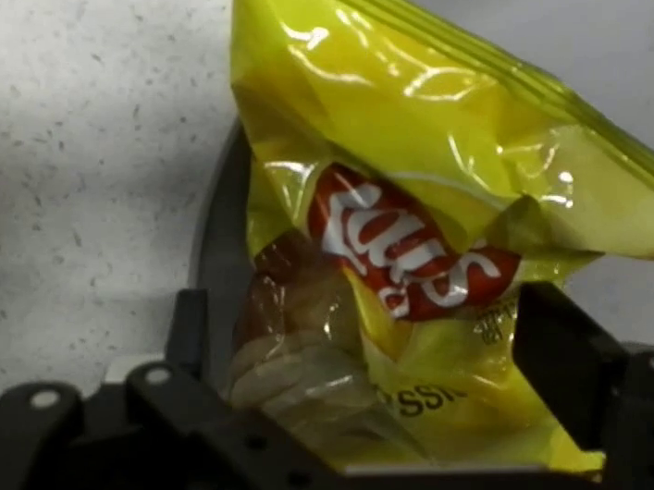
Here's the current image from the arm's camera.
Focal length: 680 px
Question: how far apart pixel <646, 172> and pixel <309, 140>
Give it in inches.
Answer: 2.6 inches.

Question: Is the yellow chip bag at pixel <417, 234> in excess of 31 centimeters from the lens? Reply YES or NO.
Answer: NO.

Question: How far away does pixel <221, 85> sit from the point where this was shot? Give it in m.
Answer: 0.192 meters.

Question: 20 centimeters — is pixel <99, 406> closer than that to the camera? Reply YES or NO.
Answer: YES.

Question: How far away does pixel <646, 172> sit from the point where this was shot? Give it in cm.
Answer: 14.2 centimeters.

